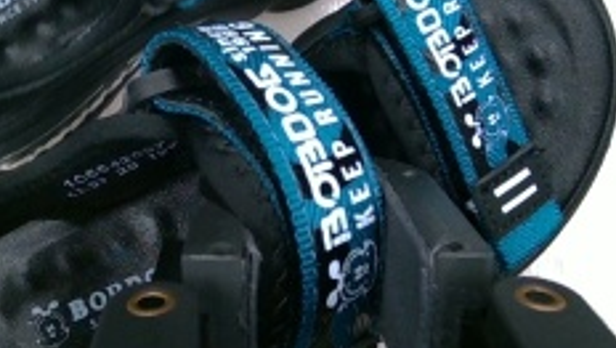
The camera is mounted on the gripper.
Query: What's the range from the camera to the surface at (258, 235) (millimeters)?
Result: Somewhere near 84 millimeters.
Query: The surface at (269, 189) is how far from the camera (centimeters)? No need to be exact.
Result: Its depth is about 8 centimeters.
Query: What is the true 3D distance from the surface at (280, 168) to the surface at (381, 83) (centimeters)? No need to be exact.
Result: It's about 4 centimeters.
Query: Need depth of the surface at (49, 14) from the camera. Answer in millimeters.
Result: The depth is 157 millimeters.
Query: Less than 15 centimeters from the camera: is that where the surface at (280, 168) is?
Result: yep
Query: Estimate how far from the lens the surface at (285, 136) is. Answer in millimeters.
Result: Close to 77 millimeters.
